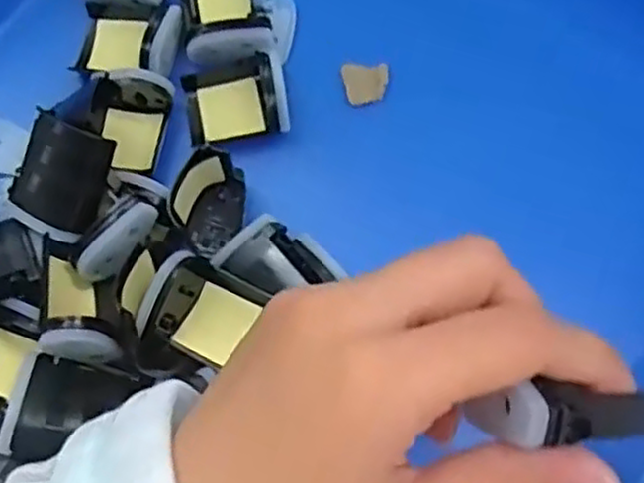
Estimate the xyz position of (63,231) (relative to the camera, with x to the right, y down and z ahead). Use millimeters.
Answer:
(-91, -4, 258)

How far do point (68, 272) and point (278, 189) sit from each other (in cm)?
8.9

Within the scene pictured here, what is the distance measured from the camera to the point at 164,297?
25.4 cm

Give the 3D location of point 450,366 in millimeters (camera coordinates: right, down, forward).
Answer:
(27, 26, 157)

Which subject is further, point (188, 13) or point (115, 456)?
point (188, 13)

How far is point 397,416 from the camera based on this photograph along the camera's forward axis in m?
0.155

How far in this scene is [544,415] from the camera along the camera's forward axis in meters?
0.165

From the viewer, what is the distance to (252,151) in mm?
305

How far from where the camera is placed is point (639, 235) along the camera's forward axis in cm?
30.6

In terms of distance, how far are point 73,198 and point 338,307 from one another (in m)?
0.138

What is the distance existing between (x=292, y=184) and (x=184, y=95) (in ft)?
0.191

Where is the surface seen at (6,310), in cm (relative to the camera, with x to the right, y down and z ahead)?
(-11.7, 2.6, 27.0)

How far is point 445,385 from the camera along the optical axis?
0.516ft

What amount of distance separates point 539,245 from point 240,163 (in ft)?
0.420

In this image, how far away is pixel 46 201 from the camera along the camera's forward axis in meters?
0.271

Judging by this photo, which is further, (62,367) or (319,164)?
(319,164)

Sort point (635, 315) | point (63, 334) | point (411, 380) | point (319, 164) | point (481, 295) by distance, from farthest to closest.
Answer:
1. point (319, 164)
2. point (635, 315)
3. point (63, 334)
4. point (481, 295)
5. point (411, 380)

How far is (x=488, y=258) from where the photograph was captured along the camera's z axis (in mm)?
179

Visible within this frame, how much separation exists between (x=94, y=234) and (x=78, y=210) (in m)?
0.014

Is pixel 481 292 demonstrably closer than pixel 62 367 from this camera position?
Yes

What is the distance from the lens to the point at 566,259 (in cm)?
30.8

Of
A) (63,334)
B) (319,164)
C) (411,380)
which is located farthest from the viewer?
(319,164)
